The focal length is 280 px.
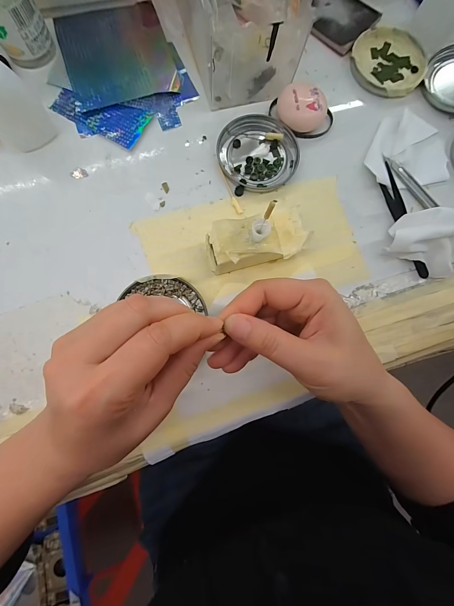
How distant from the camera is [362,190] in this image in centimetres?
27.7

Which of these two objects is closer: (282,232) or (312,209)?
(282,232)

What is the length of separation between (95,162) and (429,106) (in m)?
0.355

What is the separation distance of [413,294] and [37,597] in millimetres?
680

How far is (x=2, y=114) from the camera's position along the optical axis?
0.232 m

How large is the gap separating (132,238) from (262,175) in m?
0.140

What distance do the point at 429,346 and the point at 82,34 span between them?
0.463 meters

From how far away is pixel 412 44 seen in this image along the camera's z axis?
303 mm

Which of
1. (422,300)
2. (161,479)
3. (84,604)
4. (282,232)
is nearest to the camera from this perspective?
(282,232)

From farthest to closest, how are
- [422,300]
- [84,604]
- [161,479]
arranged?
[84,604]
[161,479]
[422,300]

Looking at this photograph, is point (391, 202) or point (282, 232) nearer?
point (282, 232)

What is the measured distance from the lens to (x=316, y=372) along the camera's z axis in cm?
16.2

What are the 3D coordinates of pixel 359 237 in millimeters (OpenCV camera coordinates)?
(128, -64, 270)

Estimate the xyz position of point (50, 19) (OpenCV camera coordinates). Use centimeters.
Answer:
(-18.3, -29.3, 28.8)

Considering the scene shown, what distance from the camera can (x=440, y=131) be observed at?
288mm

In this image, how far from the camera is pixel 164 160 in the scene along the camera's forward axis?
10.69 inches

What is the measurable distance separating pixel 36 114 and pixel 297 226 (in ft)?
0.828

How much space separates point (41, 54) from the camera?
27.1 cm

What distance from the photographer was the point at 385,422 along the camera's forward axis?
0.207 m

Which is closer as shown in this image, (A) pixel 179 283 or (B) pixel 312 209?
(A) pixel 179 283

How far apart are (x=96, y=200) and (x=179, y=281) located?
0.113 m

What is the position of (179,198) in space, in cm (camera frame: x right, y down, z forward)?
(-4.6, -10.0, 26.6)

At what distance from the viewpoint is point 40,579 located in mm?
434
